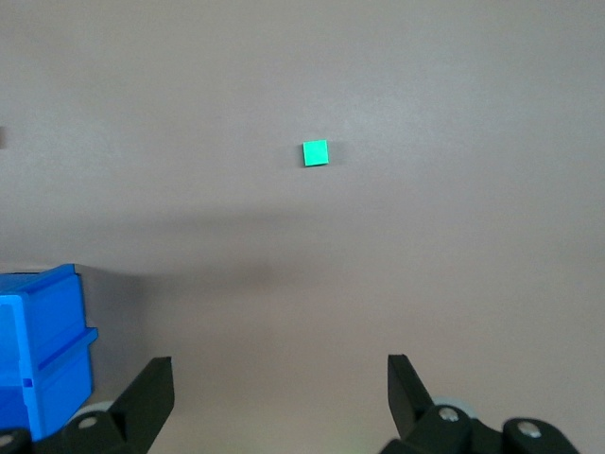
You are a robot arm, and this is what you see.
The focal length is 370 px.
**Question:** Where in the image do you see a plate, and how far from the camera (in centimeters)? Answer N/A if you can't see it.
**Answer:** N/A

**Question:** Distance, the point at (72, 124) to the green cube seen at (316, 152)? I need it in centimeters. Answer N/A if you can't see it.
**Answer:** 39.2 centimetres

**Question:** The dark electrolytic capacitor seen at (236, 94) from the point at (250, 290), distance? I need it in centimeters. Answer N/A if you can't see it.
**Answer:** N/A

